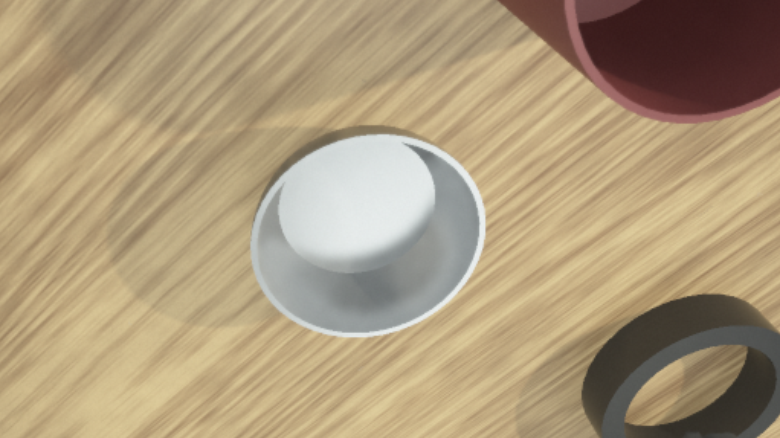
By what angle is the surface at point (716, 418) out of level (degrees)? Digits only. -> 90
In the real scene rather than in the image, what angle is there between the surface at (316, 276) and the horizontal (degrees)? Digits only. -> 59
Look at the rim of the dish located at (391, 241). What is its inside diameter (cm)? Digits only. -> 8.0
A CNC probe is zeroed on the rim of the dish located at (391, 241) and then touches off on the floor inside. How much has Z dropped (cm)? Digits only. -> 2.7
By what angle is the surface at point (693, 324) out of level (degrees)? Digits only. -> 89
